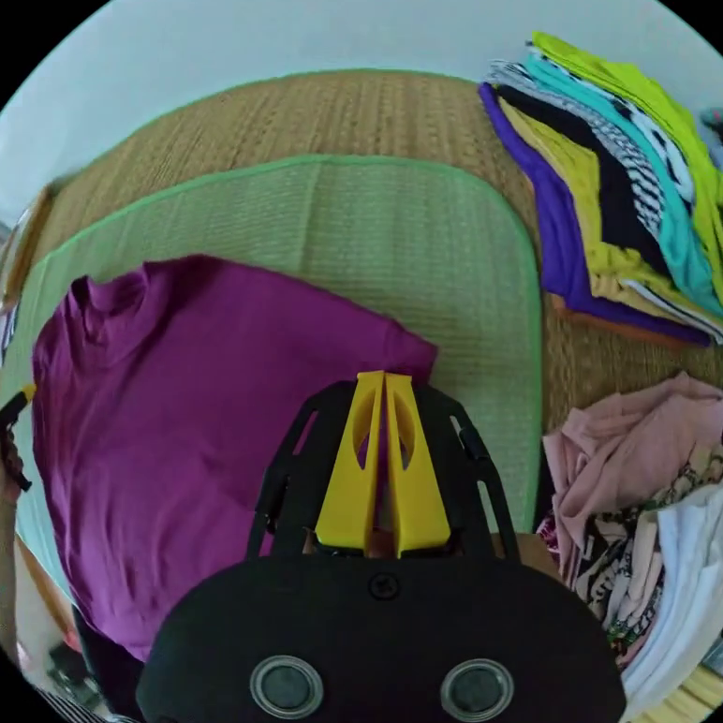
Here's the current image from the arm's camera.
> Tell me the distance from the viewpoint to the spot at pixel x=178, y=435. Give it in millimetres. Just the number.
258
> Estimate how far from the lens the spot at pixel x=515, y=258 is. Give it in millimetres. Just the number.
279
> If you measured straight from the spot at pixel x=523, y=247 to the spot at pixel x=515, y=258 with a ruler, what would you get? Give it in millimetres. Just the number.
25
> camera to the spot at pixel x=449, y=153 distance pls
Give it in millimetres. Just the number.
314
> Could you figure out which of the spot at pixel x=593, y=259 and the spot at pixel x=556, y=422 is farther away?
spot at pixel x=556, y=422
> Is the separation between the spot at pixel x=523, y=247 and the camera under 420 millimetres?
yes
